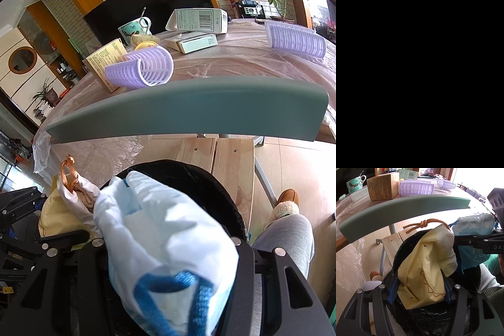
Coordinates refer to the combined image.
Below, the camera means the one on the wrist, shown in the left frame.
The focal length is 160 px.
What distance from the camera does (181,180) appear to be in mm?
206

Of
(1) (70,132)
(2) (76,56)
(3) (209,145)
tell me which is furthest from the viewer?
(2) (76,56)

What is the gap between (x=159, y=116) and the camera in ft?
0.357

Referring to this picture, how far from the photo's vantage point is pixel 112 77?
14.2cm

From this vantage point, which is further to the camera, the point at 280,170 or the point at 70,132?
the point at 280,170

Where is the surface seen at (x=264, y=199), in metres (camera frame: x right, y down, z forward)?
(0.508, 0.161, 0.715)

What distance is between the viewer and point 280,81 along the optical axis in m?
0.060

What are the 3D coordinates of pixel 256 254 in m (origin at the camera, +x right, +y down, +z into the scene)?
(0.050, 0.048, 0.069)

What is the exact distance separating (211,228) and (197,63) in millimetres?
151

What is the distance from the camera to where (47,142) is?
215 millimetres

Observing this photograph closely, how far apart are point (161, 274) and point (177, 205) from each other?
3.6 centimetres

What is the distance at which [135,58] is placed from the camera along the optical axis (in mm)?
134

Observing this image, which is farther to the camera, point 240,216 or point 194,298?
point 240,216

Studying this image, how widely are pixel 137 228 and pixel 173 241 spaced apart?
0.021 metres

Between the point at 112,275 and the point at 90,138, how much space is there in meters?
0.149

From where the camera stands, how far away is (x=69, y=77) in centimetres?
197.5

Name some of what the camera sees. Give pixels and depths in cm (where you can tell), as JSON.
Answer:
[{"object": "grey trouser leg", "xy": [285, 245]}, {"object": "brown slipper", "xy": [287, 200], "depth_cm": 52.8}]

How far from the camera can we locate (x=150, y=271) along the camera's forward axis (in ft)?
0.165
